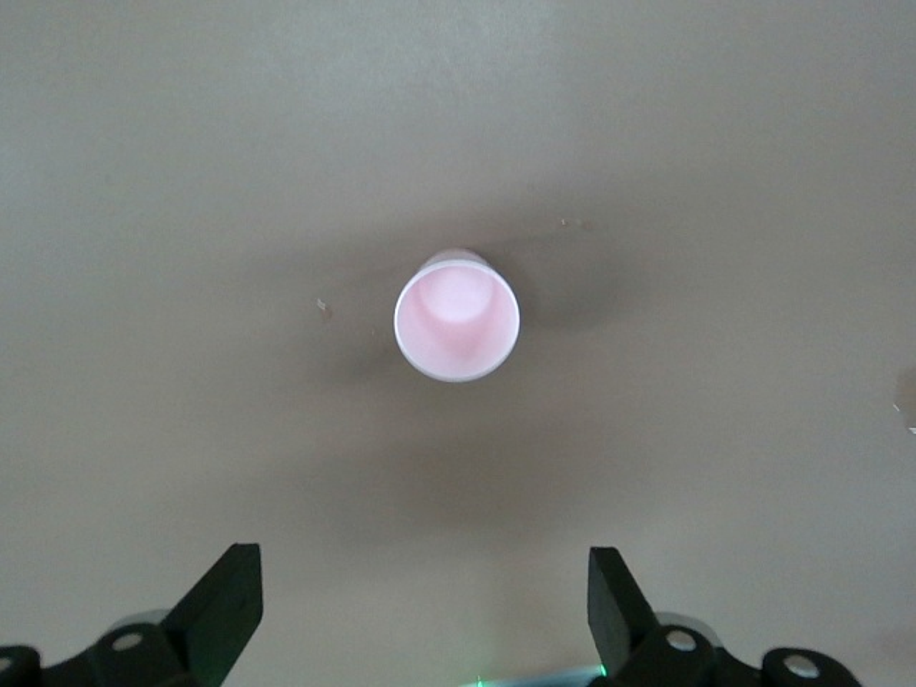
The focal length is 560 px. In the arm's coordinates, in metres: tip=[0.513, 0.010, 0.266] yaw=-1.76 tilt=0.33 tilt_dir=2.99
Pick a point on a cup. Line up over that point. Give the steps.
Cup: at (454, 318)
Spot straight below the gripper: (441, 289)
Error right in the picture ≈ 0.008 m
Error up in the picture ≈ -0.023 m
Picture right, in the arm's axes = (cos(yaw), sin(yaw)) = (cos(-1.76), sin(-1.76)) = (-0.188, -0.982)
Picture up, in the arm's axes = (-sin(yaw), cos(yaw)) = (0.982, -0.188)
Move = error right × picture right + error up × picture up = 0.008 × (-0.188, -0.982) + (-0.023) × (0.982, -0.188) = (-0.024, -0.004) m
Goal = tip + move = (0.513, 0.010) + (-0.024, -0.004) = (0.489, 0.006) m
Distance to move = √((-0.024)² + (-0.004)²) = 0.024 m
Lined up before moving (within 0.02 m)? 0.024 ≥ 0.02, so no
